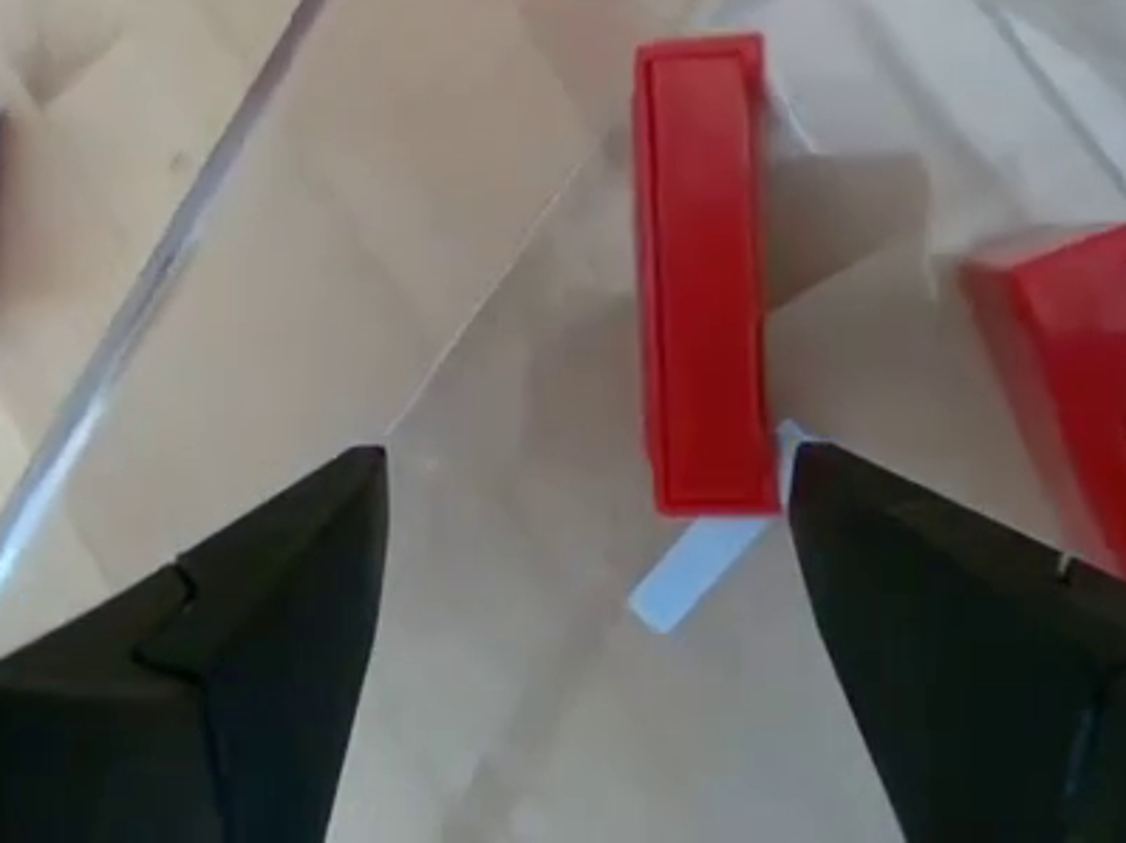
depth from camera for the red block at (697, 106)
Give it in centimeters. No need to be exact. 12
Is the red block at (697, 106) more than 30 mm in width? No.
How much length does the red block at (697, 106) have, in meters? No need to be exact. 0.06
